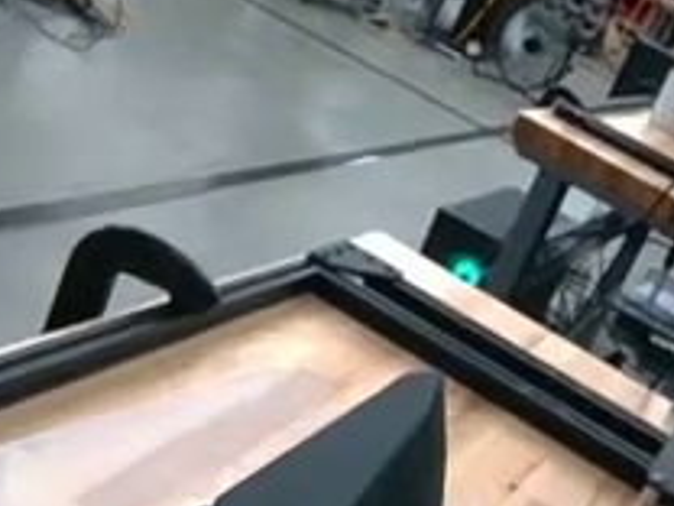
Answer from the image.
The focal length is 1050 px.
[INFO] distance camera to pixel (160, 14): 513.4cm
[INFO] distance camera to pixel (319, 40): 541.4cm
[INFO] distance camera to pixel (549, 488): 72.3cm
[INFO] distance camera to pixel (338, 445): 8.9cm
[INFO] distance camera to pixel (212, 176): 358.2cm
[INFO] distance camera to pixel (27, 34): 423.6cm
